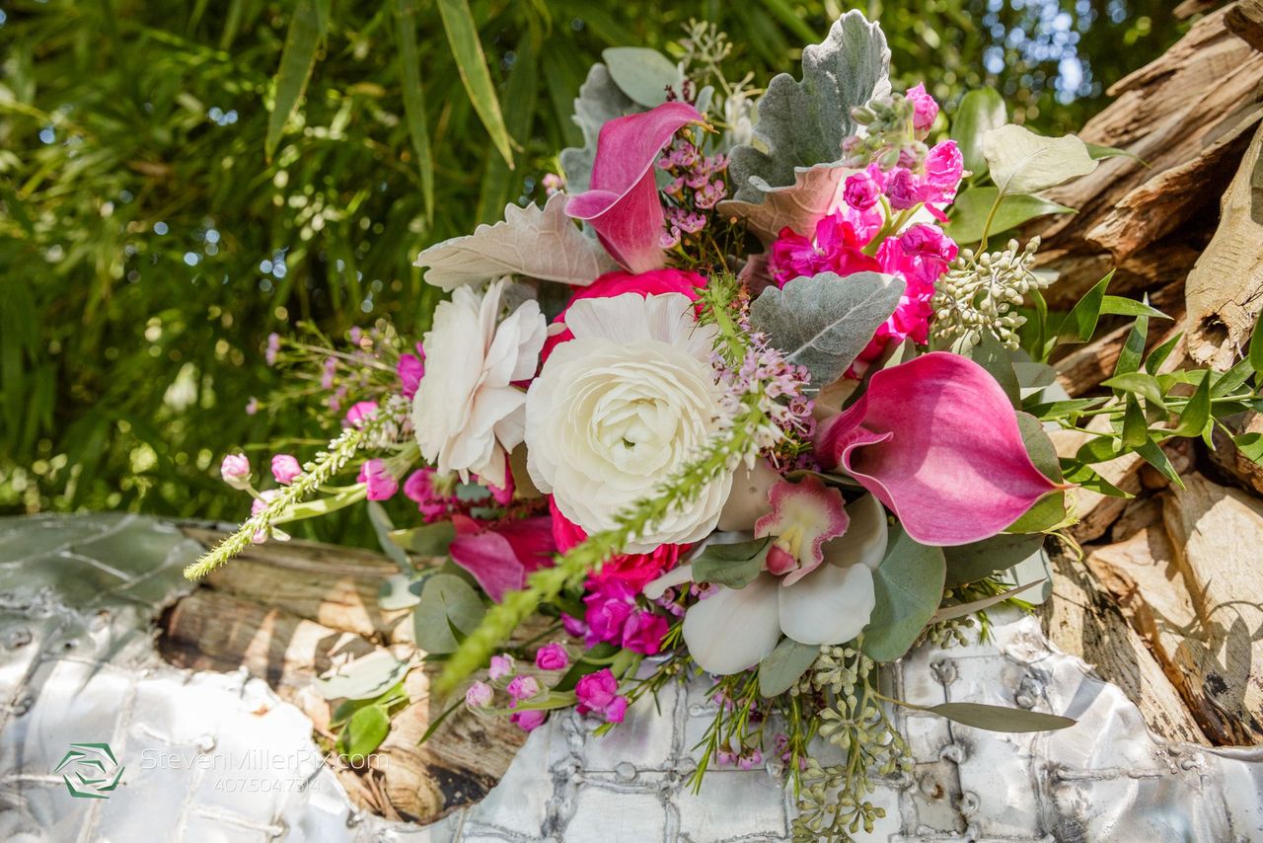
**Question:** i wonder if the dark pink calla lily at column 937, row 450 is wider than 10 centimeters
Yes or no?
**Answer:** no

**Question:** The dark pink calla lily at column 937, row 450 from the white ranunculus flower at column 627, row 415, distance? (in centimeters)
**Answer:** 10.2 centimeters

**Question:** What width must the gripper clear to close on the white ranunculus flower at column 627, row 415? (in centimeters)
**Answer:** 6.5 centimeters

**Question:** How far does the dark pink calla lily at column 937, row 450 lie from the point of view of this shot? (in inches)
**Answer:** 12.8 inches

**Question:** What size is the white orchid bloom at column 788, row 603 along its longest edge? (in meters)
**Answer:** 0.077 meters

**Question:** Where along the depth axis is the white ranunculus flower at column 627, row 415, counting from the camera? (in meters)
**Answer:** 0.337 meters

